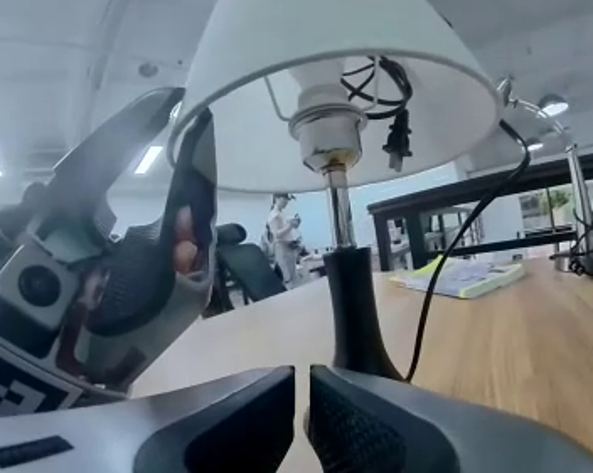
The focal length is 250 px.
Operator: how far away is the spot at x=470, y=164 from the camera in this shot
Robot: 605.0 centimeters
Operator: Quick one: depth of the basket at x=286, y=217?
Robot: not in this picture
